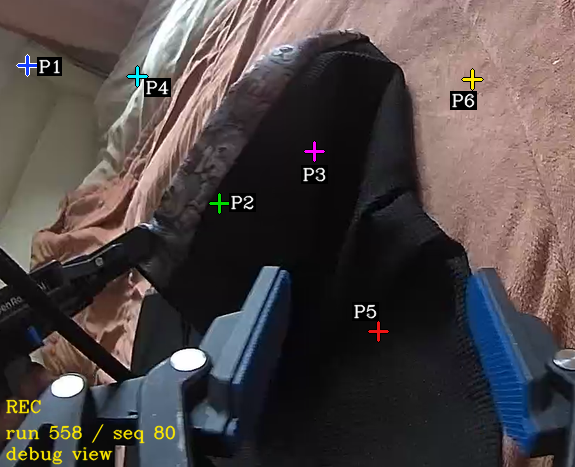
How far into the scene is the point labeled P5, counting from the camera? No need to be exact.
About 21cm.
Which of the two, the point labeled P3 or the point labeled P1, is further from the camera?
The point labeled P1.
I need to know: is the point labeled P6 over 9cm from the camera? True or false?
True.
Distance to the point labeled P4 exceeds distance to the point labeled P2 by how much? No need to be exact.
About 103cm.
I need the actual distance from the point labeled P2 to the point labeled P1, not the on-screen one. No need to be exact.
About 185cm.
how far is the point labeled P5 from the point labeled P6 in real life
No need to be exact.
About 14cm.
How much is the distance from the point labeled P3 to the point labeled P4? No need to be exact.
About 120cm.
